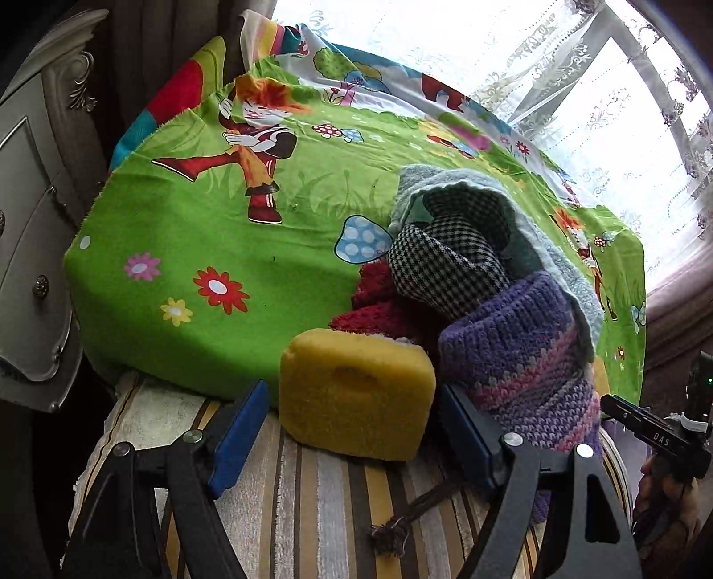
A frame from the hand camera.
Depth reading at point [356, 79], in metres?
0.404m.

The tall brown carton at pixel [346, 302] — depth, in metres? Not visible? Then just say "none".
none

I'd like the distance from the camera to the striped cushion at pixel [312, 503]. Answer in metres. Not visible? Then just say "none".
0.093m.

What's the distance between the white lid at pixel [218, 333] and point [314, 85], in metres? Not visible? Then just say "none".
none

